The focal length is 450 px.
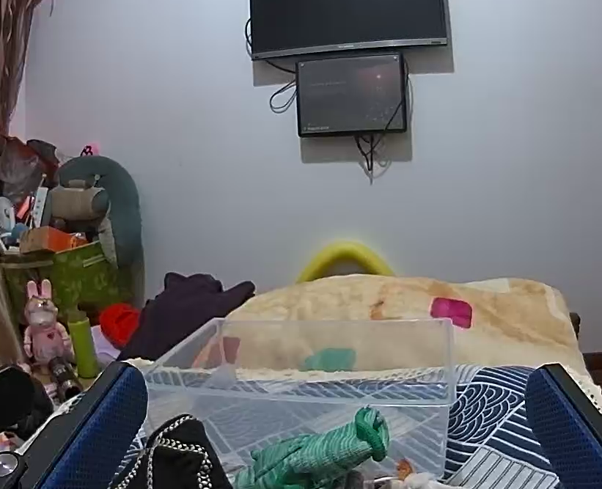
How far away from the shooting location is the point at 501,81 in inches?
56.87

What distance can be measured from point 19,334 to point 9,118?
1.08m

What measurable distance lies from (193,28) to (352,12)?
0.67 m

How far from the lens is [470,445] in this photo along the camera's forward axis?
309 mm

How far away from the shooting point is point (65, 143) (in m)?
1.96

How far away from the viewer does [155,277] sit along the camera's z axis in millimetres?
1970

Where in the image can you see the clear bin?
[303, 388]

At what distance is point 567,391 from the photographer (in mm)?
90

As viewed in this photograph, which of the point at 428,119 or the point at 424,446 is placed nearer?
the point at 424,446

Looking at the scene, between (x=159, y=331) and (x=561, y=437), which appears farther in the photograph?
(x=159, y=331)

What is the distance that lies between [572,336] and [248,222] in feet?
4.27

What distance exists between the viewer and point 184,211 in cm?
186.5

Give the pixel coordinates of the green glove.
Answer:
(310, 473)

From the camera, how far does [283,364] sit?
475 millimetres

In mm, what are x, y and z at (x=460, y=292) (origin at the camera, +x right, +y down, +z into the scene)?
(334, 102, 909)

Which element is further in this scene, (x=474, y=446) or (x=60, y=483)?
(x=474, y=446)

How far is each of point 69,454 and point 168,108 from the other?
1.89 m

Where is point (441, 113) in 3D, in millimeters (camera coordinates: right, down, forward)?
(500, -473, 1528)

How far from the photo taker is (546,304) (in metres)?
0.83
